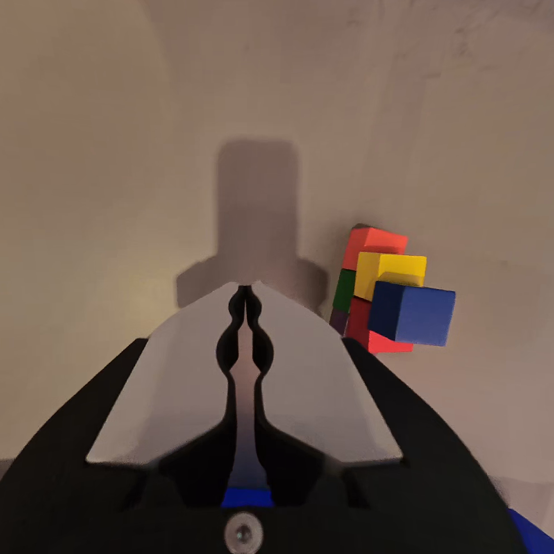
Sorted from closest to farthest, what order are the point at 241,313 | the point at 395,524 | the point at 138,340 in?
the point at 395,524, the point at 138,340, the point at 241,313

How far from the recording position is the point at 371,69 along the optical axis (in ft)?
0.694

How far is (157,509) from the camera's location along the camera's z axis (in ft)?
0.160

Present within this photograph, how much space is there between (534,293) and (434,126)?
0.139 meters

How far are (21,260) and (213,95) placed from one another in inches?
5.64

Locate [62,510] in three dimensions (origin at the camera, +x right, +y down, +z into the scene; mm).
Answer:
(-37, 40, 50)

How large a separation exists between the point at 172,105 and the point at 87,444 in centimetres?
18.2

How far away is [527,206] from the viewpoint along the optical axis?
9.61 inches

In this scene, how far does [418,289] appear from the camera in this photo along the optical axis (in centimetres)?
14.8

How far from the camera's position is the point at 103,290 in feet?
0.617

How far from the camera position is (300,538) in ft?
0.154

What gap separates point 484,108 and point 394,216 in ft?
0.282

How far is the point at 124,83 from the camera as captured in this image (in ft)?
0.596

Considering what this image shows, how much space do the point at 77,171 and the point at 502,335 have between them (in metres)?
0.300

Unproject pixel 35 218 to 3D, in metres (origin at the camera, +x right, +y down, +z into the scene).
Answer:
(-0.136, -0.032, 0.177)

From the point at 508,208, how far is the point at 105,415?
10.56 inches

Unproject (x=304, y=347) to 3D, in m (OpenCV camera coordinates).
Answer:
(0.007, 0.021, 0.093)

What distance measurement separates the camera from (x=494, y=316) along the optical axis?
0.248 metres

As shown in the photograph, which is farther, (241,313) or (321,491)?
(241,313)

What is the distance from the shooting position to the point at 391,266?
0.564 feet

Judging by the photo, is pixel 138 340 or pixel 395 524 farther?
pixel 138 340

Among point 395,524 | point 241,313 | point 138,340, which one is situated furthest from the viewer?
point 241,313
